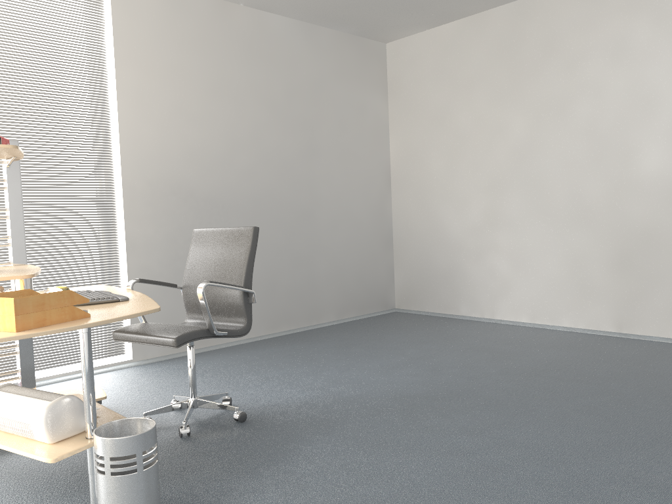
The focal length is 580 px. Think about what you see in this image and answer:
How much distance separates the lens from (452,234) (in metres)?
5.99

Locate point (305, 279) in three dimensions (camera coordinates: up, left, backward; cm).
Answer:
(-27, 30, -569)

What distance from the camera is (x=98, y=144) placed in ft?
14.3

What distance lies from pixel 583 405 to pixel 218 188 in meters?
3.29

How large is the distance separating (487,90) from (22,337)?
4.80 m

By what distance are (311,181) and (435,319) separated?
189cm

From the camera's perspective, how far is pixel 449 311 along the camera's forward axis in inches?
239

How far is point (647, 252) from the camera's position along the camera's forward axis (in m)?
4.65

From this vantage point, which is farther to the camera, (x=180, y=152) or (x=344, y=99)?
(x=344, y=99)

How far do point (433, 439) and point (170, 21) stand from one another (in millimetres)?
3795

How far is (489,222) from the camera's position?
566 centimetres

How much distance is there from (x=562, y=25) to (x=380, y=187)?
7.78 feet

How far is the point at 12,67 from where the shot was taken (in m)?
3.96

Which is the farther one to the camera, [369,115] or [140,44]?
[369,115]

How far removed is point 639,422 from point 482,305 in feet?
9.59

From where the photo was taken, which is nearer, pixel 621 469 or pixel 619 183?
pixel 621 469

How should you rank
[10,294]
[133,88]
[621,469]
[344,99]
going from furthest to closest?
[344,99], [133,88], [621,469], [10,294]

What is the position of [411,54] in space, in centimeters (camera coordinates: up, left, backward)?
(211, -81, -621)

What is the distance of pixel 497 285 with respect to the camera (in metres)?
5.65

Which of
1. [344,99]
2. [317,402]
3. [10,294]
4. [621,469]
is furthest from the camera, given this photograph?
[344,99]

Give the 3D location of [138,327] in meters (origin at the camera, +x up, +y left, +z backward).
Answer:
(-0.39, 1.03, -3.04)

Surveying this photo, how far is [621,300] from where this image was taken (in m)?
4.81

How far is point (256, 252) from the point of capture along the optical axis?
529 centimetres
